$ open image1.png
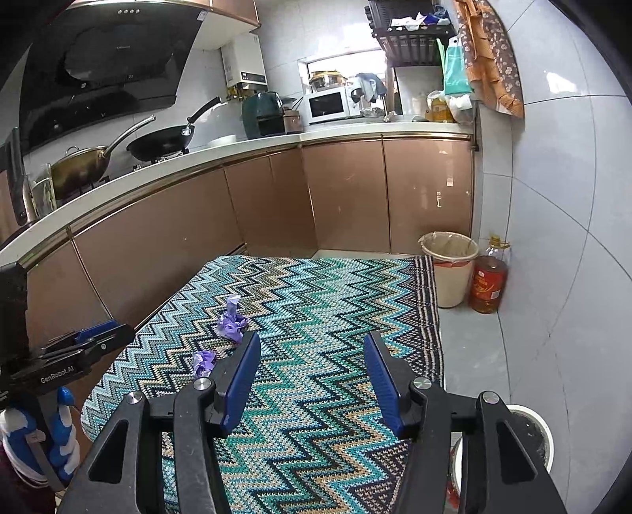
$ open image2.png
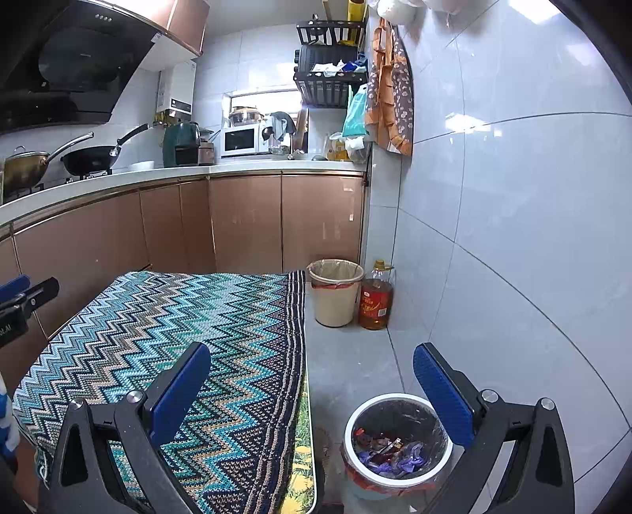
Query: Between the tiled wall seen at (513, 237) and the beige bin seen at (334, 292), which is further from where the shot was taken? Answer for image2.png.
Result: beige bin
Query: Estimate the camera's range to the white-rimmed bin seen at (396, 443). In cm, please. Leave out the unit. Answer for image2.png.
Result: 50.7
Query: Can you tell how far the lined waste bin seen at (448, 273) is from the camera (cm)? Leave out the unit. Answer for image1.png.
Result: 89.5
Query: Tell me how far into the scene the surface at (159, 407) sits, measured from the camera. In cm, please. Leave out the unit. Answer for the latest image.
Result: 6.1
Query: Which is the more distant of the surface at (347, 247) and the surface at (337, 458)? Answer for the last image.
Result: surface at (347, 247)
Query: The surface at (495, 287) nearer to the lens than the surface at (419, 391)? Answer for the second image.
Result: Yes.
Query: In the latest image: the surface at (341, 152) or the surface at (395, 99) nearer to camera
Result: surface at (395, 99)
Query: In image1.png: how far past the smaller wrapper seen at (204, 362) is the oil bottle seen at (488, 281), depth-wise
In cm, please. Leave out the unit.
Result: 52.2
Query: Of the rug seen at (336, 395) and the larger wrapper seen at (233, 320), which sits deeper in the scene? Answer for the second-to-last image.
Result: larger wrapper
